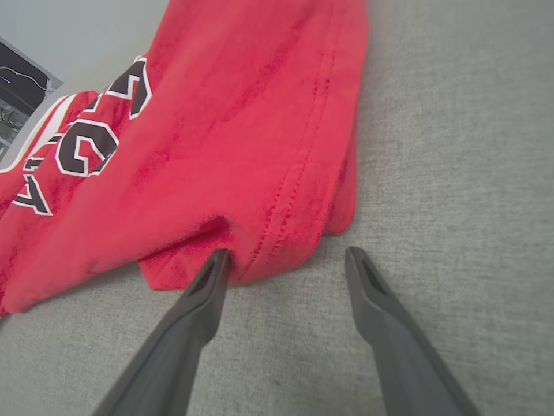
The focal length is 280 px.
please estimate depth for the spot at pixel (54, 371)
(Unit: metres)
About 0.161 metres
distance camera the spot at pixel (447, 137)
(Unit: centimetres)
About 10.4 centimetres
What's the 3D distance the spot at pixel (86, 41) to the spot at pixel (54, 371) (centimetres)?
About 83.9 centimetres
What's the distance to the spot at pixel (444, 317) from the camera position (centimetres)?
About 7.8 centimetres
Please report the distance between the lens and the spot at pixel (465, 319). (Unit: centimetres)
About 7.6 centimetres
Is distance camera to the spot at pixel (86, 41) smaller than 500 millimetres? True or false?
False
